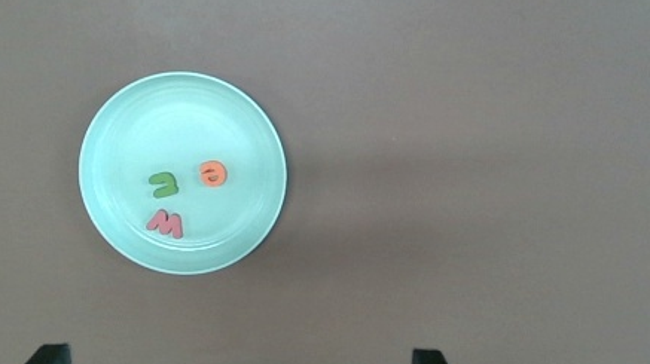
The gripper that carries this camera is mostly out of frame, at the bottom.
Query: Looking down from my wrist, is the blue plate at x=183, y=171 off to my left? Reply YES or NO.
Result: YES
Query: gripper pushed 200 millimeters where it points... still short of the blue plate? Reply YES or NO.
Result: YES
